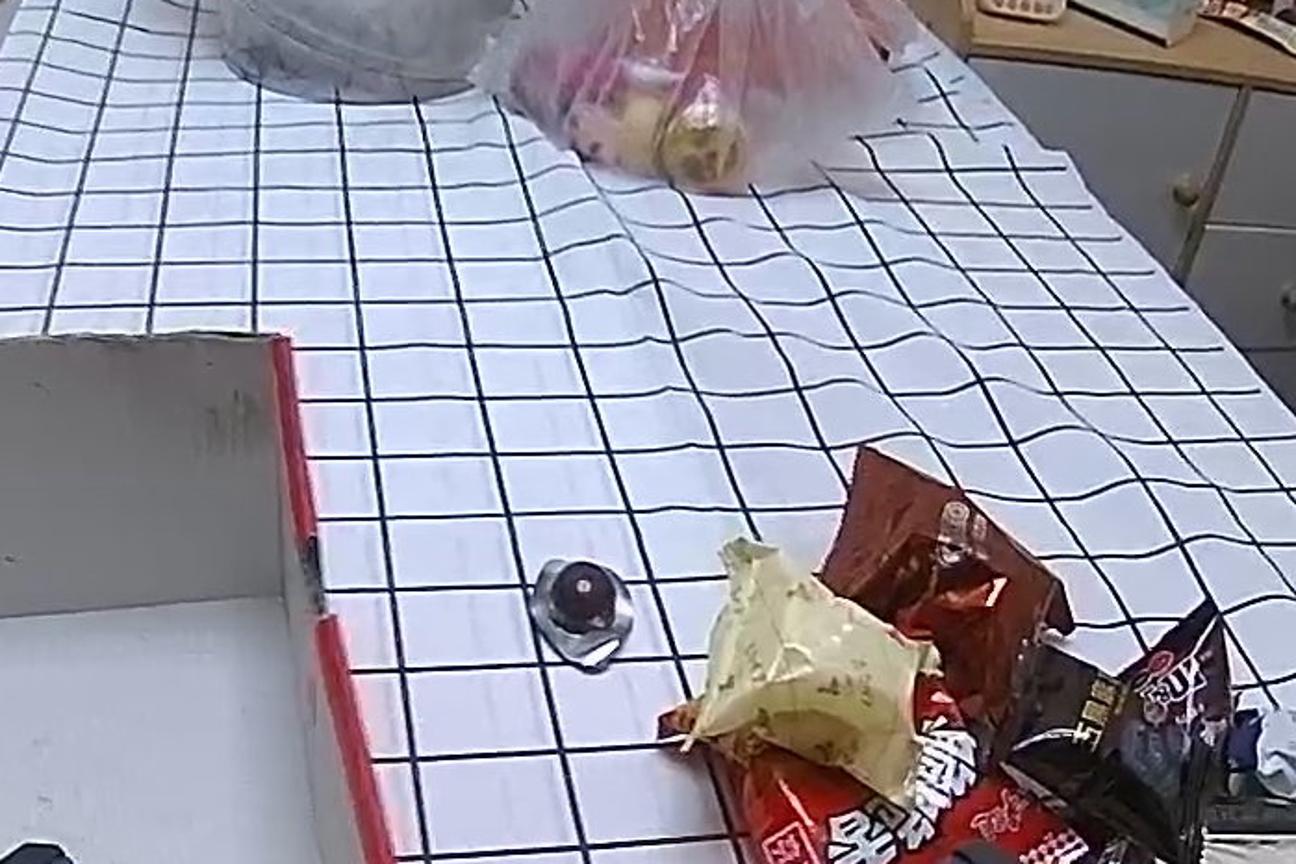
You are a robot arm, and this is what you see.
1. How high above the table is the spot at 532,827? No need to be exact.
0 centimeters.
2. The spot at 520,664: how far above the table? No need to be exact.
0 centimeters.
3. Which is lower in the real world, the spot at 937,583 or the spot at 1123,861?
The spot at 1123,861.
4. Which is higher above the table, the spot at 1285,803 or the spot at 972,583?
The spot at 972,583.
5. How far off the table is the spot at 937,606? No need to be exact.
4 centimeters.
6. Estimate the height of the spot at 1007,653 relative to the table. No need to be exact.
3 centimeters.
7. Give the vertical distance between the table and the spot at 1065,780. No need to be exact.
4 centimeters.
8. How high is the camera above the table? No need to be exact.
34 centimeters.
